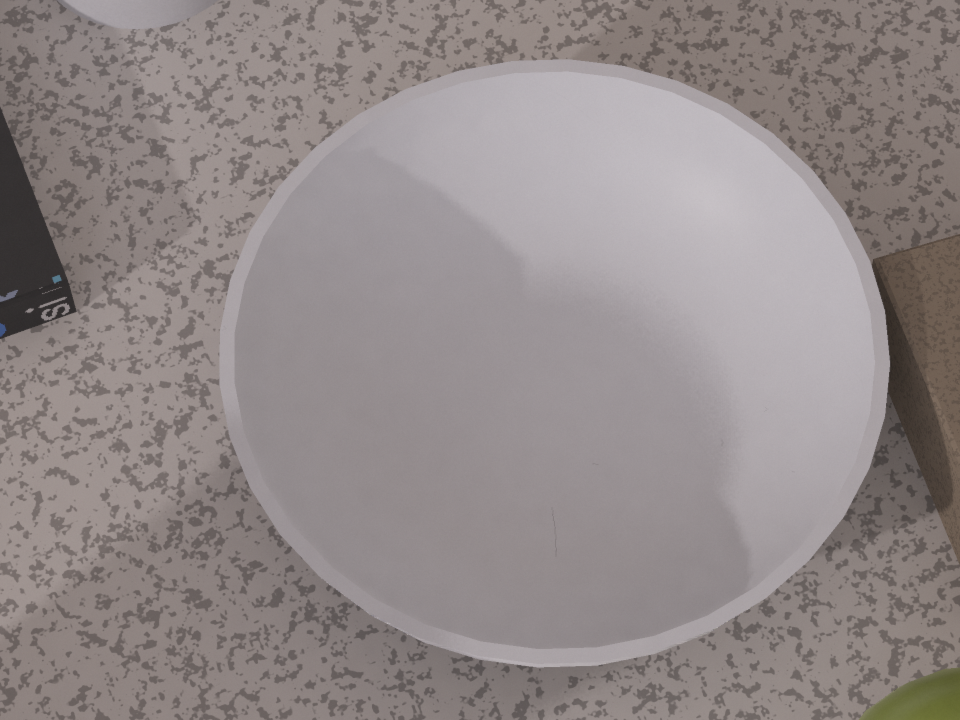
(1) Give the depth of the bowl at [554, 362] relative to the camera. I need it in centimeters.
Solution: 66.0 cm
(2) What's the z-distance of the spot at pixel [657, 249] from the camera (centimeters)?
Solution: 66.8 cm
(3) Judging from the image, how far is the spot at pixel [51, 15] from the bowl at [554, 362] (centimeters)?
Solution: 14.3 cm
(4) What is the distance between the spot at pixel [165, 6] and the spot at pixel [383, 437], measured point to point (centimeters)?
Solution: 11.4 cm
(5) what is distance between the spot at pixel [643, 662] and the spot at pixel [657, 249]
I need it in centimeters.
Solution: 9.1 cm
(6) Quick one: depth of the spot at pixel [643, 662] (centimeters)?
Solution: 63.6 cm
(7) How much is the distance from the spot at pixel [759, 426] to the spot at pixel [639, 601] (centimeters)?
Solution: 4.8 cm
